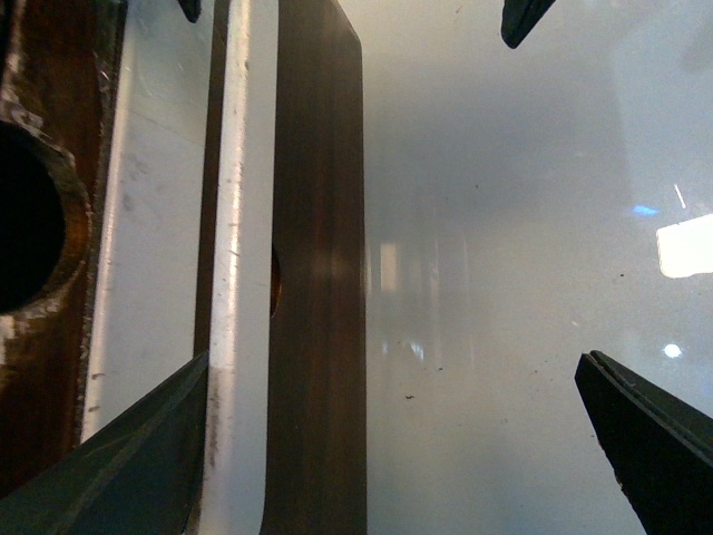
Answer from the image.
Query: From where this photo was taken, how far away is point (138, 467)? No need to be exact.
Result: It's 7 centimeters away.
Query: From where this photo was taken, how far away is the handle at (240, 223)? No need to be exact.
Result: It's 10 centimeters away.
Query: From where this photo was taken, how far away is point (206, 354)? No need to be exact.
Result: It's 10 centimeters away.
